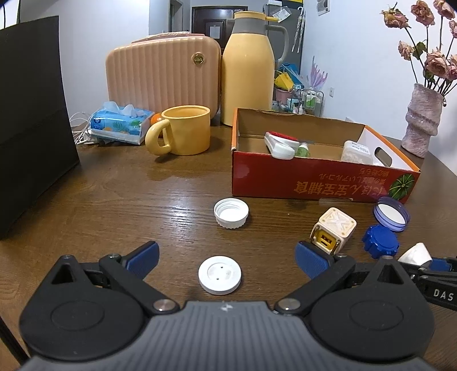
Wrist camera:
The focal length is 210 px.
**The round blue-rimmed lid at (389,211) would end up on which side, left or right, if the picture were turned through 360°?
a. right
b. left**
a

**If you stood where the camera is, facing the same way, which way, right or left, would you turn your head to look straight at the round blue-rimmed lid at (389,211)?
a. right
b. left**
a

**Between saying the peach case at (156,75) is on the photo's right and saying it is on the photo's left, which is accurate, the second or the first?
a. the second
b. the first**
a

**To slide the charger cube at (334,228) horizontally in the image until it touches the white disc lid at (219,273), which way does the charger cube at (334,228) move, right or left?
a. left
b. right**
a

**If a sheet slid horizontally across the camera's lens and covered the charger cube at (334,228) before the white disc lid at (219,273), which side did it come in from, left or right?
a. right
b. left**
a

